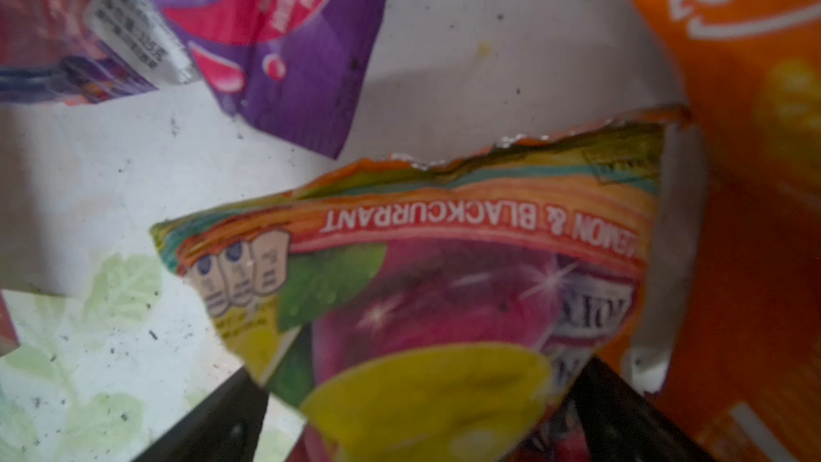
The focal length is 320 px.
After the wrist spins the camera half a turn around its viewing axis, where would the orange packet located at (784,142) be relative to the purple packet located at (296,43): right or left?

left

If the two objects switched spots, which would shift left in the camera's view, the purple packet located at (296,43) or the lemon-and-blackcurrant packet located at (443,279)?

the lemon-and-blackcurrant packet

Imagine wiping the image blank with a sideways stroke beginning at the right border. Does the orange packet located at (784,142) vanish ahead of the centre point?

yes

